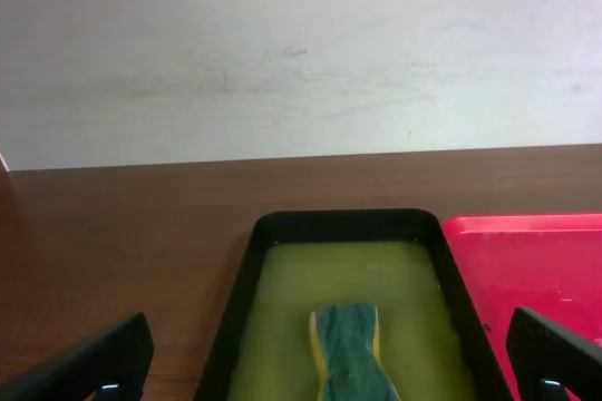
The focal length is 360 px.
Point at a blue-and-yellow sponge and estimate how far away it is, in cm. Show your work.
Position in the image: (345, 329)
Edges: (315, 359), (379, 351)
Size in the image = √((379 - 315)² + (359 - 351)²) = 64 px
Physical size ≈ 4.7 cm
Distance from the camera = focal length × physical size / size in the image = 360 × 4.7 / 64 = 26.4 cm
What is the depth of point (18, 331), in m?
0.319
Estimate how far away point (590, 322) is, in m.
0.296
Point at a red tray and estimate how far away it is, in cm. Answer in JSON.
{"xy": [592, 267], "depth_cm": 35.2}
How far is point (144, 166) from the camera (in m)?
0.632
